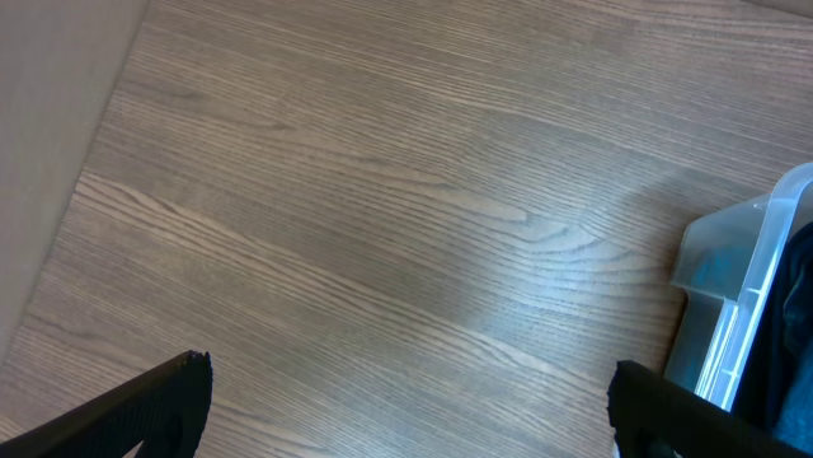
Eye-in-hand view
**Question:** lateral delta fingertips to the container at pixel (732, 246)
No need to be exact.
**Answer:** Probably 23 cm right.

**Question:** What is the distance between the camera and the container at pixel (732, 246)? No need to be exact.
**Answer:** It's about 29 cm away.

